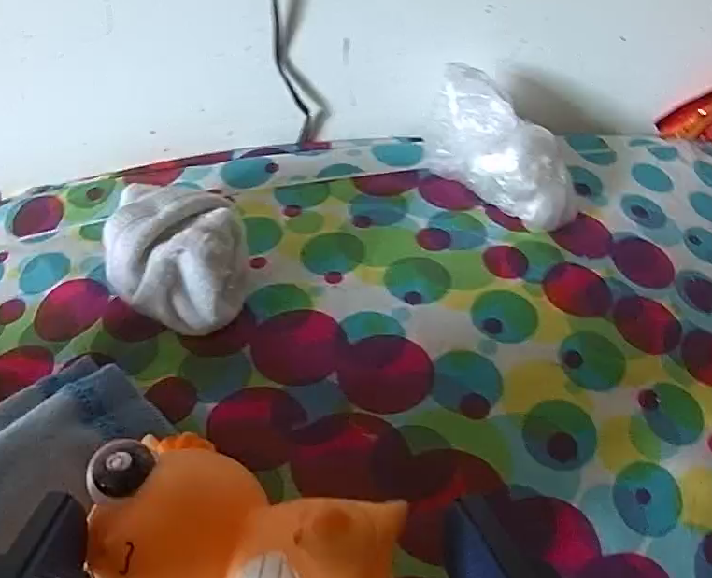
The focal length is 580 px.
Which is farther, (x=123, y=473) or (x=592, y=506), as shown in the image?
(x=592, y=506)

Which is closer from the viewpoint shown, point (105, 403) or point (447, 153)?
point (105, 403)

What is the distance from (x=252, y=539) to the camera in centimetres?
10.0

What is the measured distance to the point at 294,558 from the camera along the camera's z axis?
0.094 meters

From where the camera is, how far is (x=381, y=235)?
229mm

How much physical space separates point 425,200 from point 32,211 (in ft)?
0.606

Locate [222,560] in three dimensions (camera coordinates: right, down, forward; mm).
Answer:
(-24, 51, 98)

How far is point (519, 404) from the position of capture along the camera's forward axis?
17.2cm

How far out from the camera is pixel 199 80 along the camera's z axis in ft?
0.798

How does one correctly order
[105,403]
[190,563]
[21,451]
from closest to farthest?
[190,563], [21,451], [105,403]

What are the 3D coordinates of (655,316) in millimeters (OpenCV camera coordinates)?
(116, 8, 199)

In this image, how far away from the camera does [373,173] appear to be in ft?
0.843

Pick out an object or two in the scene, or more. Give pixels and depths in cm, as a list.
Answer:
- orange rubber toy (234, 566): 9.6 cm
- grey sock (178, 252): 17.5 cm
- white plastic bag (506, 146): 21.6 cm

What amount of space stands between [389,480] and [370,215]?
0.386 feet

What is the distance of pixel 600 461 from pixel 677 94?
0.239 m

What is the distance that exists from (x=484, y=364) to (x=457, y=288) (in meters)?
0.035

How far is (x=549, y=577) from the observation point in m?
0.080

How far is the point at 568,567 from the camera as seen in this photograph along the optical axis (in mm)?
135
